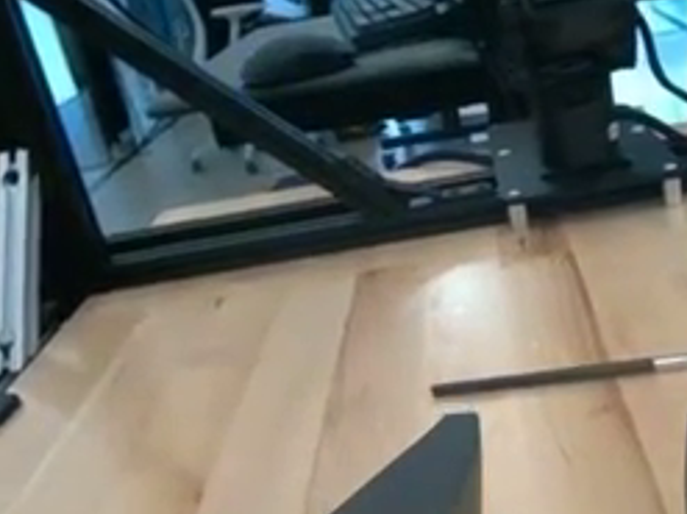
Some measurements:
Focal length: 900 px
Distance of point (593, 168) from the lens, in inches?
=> Point (593, 168) sits about 23.9in away.
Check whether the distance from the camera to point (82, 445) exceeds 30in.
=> No
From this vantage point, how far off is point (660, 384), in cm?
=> The camera is 38.3cm from point (660, 384).
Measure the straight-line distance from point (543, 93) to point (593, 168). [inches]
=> I get 2.5in.
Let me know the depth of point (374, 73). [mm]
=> The depth is 942mm.
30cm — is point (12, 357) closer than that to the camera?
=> No
